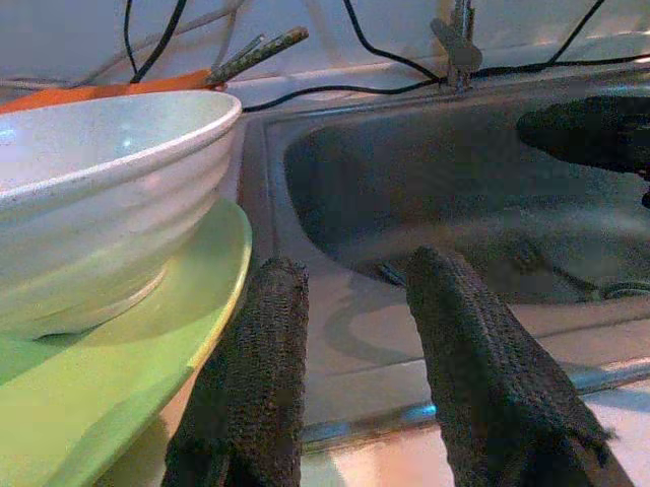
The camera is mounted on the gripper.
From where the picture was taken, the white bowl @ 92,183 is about 0.089 metres away.
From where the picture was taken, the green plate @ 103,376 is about 0.133 metres away.
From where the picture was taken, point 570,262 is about 0.495 metres away.
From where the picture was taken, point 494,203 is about 0.526 metres away.
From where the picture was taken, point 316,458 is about 0.117 metres away.
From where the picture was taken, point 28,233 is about 0.088 metres away.
